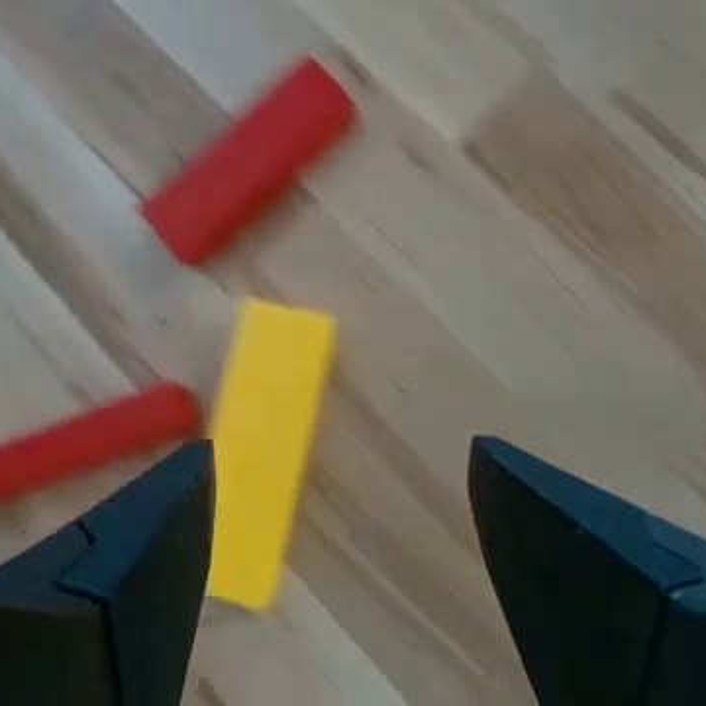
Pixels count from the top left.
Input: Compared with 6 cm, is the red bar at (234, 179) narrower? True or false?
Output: true
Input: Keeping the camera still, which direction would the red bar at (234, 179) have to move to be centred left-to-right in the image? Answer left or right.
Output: right
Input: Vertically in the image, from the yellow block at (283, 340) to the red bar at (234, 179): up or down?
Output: up
